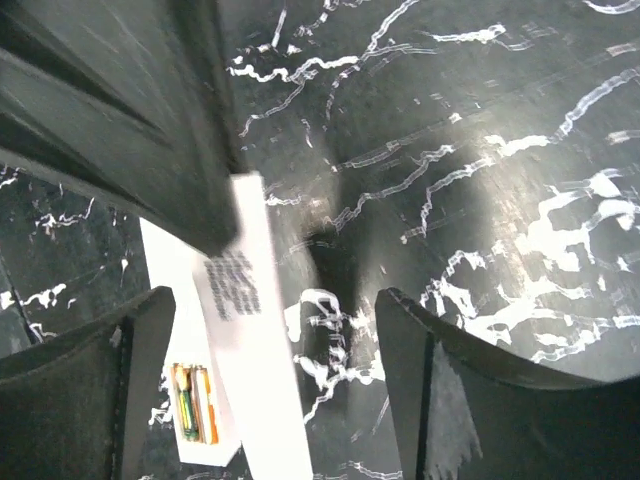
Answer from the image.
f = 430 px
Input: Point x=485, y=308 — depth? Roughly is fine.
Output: Approximately 8 inches
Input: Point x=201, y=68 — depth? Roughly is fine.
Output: Approximately 4 inches
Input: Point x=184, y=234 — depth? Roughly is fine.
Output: Approximately 5 inches
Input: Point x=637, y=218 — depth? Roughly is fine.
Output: Approximately 7 inches
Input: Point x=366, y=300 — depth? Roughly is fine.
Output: Approximately 9 inches
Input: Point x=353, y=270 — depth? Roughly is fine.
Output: Approximately 9 inches
